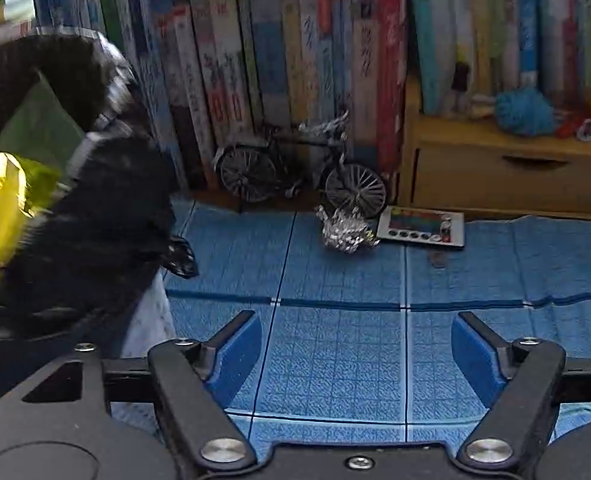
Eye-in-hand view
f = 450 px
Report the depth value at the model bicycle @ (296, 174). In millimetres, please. Its depth is about 456 millimetres.
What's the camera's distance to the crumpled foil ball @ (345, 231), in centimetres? The depth is 42.7 centimetres.
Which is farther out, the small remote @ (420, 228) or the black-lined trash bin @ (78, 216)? The small remote is more distant.
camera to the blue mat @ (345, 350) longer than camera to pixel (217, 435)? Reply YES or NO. YES
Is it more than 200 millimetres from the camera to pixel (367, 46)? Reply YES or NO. YES
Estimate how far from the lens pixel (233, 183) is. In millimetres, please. Close to 471 millimetres.
